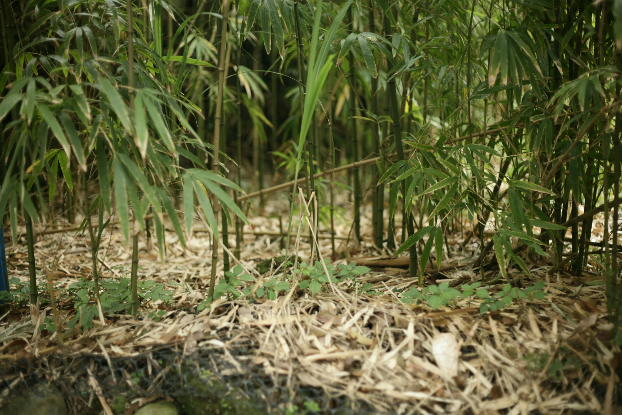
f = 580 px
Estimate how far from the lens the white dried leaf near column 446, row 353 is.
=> about 1.47 m
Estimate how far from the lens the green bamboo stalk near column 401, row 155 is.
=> about 1.86 m
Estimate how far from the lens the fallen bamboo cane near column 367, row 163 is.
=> about 2.30 m
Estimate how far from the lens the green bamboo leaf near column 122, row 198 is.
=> about 1.38 m
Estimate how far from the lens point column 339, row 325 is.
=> about 1.55 m
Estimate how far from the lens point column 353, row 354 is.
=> about 1.46 m
